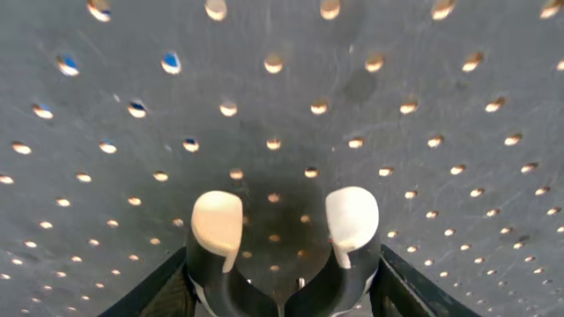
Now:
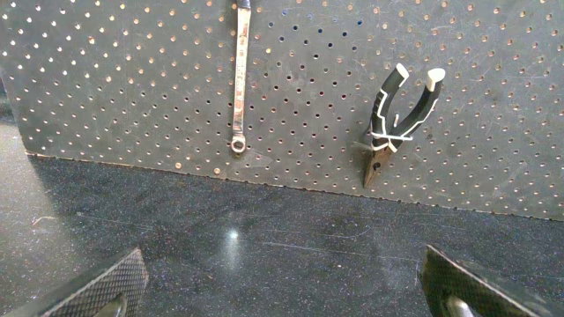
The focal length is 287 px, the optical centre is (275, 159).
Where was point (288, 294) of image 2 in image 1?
out of view
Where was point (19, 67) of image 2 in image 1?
out of view
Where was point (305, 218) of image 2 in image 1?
out of view
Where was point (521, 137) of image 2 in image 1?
out of view
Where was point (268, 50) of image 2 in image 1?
out of view
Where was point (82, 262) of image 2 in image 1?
out of view
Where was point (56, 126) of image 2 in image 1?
out of view
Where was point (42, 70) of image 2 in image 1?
out of view
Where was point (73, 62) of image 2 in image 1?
out of view
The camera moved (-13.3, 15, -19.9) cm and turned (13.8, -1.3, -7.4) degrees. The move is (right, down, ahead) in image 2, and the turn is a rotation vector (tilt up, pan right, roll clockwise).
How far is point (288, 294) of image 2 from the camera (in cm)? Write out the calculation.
Match in image 1: out of view, so can't triangulate
Depth by eye ≈ 24.9 cm
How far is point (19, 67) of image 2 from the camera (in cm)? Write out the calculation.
Match in image 1: out of view, so can't triangulate
Depth by eye ≈ 33.4 cm
